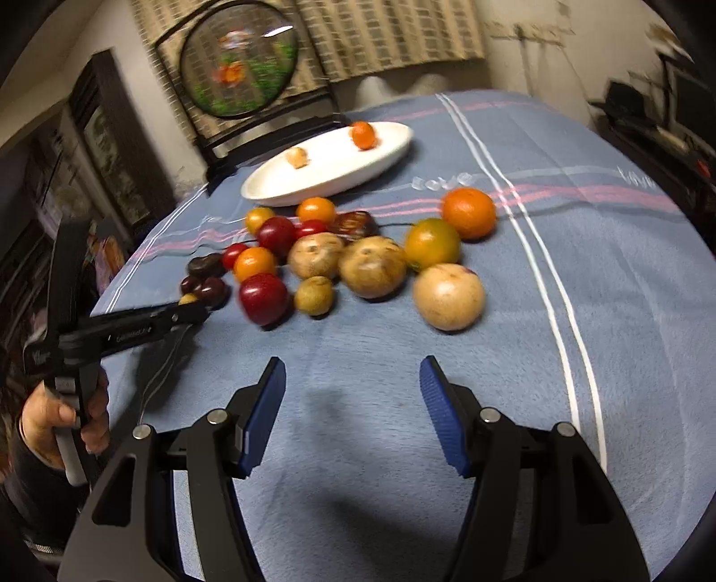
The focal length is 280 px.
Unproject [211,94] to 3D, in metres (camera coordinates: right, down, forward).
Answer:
(-0.323, -0.446, 0.438)

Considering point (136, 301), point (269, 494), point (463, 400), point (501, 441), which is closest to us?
point (501, 441)

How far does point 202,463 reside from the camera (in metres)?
0.052

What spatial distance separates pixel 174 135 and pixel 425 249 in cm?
170.9

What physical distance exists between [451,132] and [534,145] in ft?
0.428

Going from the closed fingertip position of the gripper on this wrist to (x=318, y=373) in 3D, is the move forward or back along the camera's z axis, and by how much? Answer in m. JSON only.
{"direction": "forward", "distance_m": 0.029}

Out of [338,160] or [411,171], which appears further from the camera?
[338,160]

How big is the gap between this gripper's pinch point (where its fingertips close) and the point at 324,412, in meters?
0.036

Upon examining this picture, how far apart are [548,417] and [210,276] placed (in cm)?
30.5

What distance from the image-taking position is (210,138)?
3.507ft

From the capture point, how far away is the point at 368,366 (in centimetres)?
15.2

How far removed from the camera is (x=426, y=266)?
17.1cm

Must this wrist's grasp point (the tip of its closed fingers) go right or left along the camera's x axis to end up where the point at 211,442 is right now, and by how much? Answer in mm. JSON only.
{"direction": "left", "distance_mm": 40}

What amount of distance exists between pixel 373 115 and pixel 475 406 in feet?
2.065

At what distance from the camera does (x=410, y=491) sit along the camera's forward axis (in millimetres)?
100

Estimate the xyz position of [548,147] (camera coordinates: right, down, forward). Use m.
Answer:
(0.240, -0.178, 0.242)

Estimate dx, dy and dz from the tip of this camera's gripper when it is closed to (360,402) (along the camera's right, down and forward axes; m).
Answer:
(0.002, 0.022, 0.009)

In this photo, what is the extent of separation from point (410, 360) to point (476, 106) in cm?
50.0

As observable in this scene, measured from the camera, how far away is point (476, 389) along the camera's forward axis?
0.123m

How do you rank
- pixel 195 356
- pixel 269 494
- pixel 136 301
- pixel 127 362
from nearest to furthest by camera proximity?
pixel 269 494 → pixel 195 356 → pixel 127 362 → pixel 136 301

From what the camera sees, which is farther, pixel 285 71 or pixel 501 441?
pixel 285 71

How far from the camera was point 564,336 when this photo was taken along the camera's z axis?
120 millimetres

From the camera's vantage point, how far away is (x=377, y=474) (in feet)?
0.362

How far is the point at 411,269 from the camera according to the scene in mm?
182

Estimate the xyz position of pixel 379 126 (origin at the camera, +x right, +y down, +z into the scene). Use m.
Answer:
(0.041, -0.273, 0.394)

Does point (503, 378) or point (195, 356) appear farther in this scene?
point (195, 356)

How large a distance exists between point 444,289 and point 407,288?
0.144 feet
